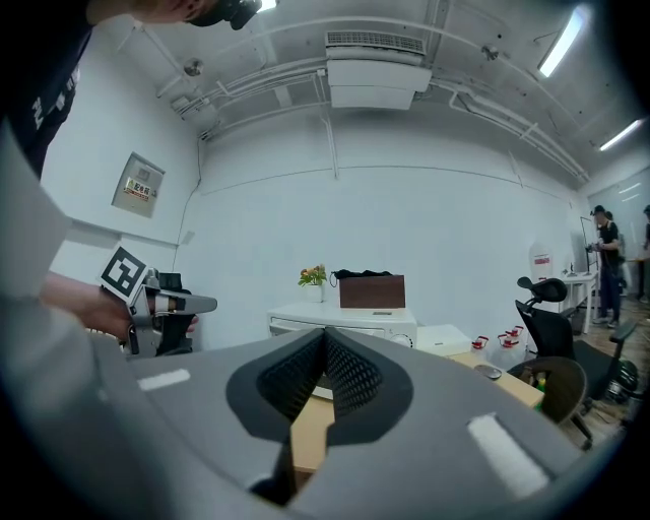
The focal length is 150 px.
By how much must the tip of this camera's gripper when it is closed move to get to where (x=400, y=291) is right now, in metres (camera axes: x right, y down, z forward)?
(0.225, 0.054, 0.311)

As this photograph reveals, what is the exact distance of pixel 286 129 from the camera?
1.501 metres

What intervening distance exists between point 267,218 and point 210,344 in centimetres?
147.0

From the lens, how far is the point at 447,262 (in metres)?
1.129

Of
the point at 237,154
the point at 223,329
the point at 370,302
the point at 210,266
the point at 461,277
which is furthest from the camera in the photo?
the point at 237,154

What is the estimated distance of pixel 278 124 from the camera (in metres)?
1.525

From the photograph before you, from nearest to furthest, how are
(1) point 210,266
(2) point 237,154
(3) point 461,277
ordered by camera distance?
1. (3) point 461,277
2. (1) point 210,266
3. (2) point 237,154

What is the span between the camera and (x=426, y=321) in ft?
3.569

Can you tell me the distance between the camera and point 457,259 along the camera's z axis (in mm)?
1118

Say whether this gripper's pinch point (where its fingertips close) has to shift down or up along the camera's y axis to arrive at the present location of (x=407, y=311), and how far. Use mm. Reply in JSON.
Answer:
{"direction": "down", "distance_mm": 98}

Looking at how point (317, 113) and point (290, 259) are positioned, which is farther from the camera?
point (317, 113)

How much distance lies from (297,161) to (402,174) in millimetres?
1055

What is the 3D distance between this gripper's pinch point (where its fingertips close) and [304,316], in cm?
32.2

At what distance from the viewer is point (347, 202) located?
130.3 cm

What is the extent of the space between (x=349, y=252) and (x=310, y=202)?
0.573m

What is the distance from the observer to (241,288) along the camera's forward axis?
1312mm

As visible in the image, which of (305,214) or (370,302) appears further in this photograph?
(305,214)

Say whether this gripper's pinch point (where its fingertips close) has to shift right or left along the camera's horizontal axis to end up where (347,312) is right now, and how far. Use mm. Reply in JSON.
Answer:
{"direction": "right", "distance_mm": 69}

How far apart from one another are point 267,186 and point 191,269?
1.277 metres

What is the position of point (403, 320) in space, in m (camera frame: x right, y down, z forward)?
(0.175, 0.146, 0.310)

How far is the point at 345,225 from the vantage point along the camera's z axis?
127.7 centimetres

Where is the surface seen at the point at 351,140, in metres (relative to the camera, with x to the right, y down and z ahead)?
(0.273, -1.216, 1.393)

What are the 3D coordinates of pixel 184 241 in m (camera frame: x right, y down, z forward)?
(-1.627, -0.165, 1.393)

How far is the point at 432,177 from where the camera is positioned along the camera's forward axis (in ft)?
4.085

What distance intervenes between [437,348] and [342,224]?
1.065m

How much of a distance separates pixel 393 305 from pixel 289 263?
1.008 metres

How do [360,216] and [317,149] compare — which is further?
[317,149]
